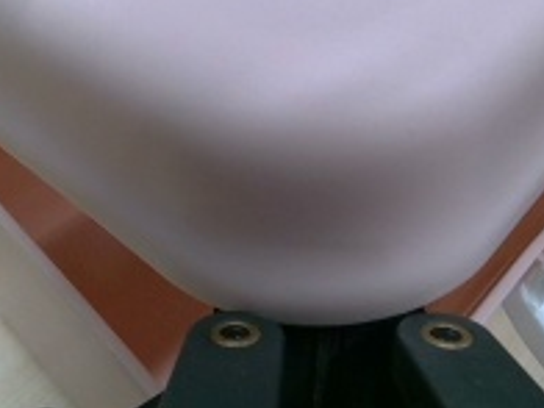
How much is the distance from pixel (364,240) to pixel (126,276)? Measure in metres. 0.200 m
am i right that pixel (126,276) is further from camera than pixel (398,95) yes
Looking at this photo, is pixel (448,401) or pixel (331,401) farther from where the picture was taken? pixel (331,401)
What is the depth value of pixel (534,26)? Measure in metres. 0.093 m
